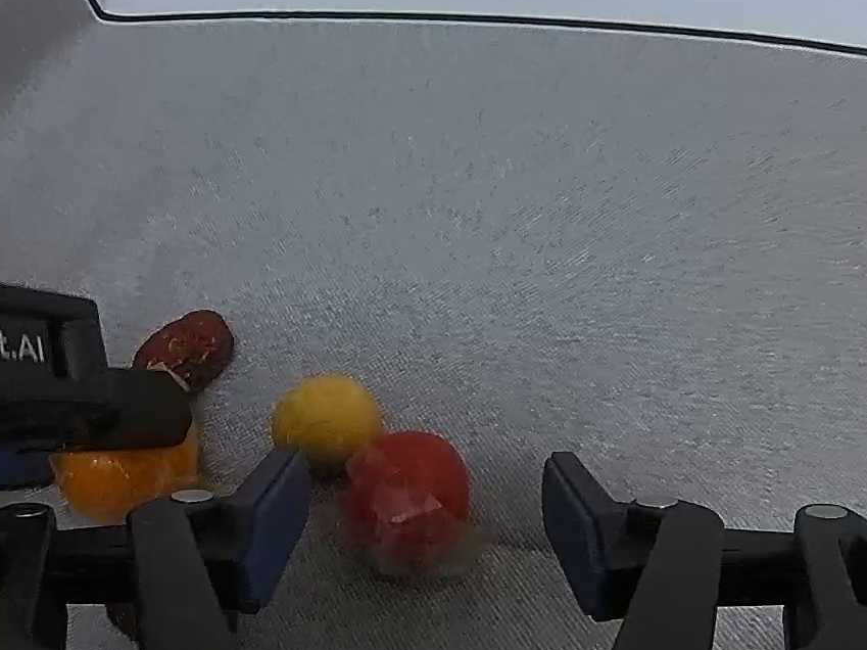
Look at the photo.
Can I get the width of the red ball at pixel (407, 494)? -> I'd say 2.9 cm.
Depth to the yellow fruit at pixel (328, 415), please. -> Close to 18.5 cm.
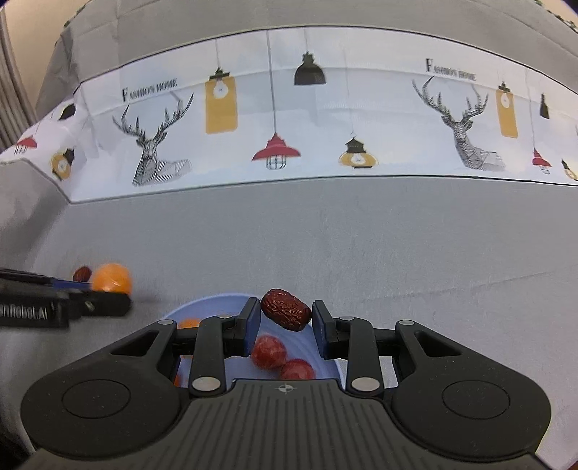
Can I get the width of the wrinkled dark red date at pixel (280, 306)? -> I'd say 1.8 cm.
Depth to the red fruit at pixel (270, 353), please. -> Close to 21.6 cm.
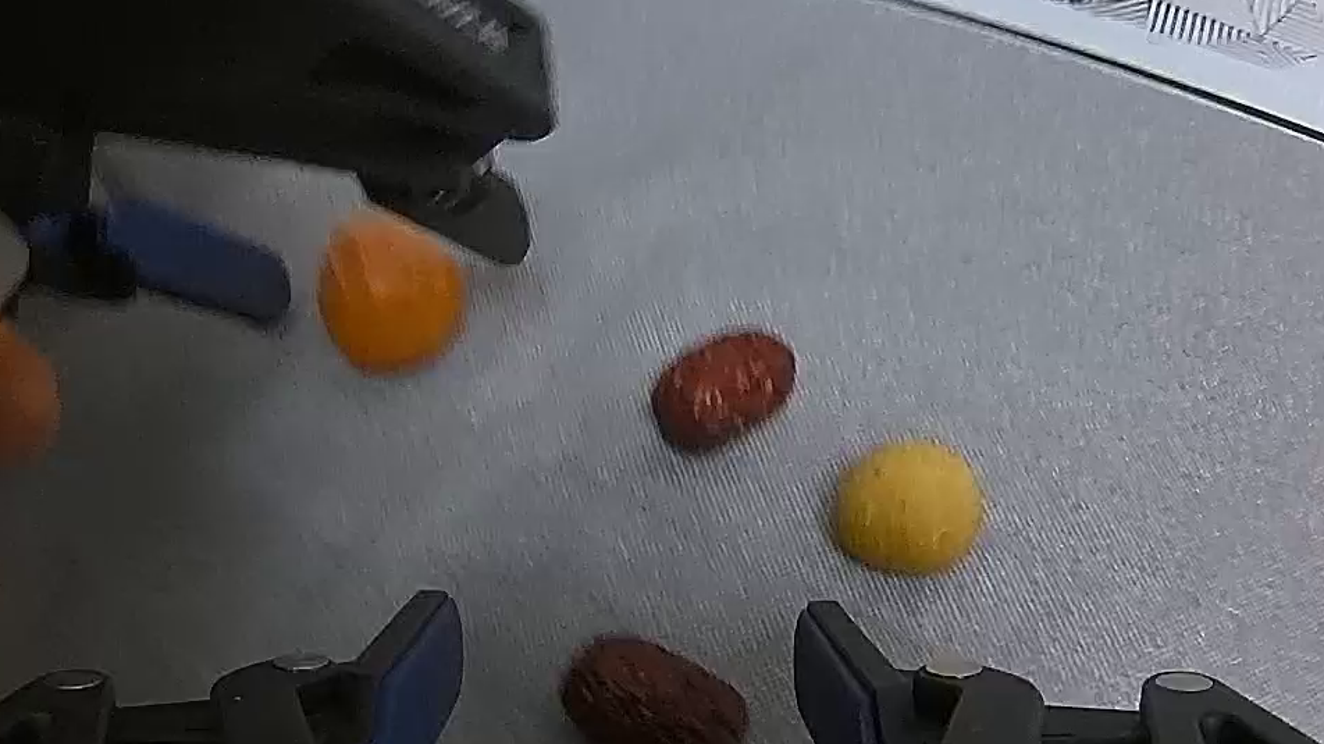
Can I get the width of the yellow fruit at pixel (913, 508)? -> I'd say 2.9 cm.
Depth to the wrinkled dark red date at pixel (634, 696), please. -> Close to 17.4 cm.
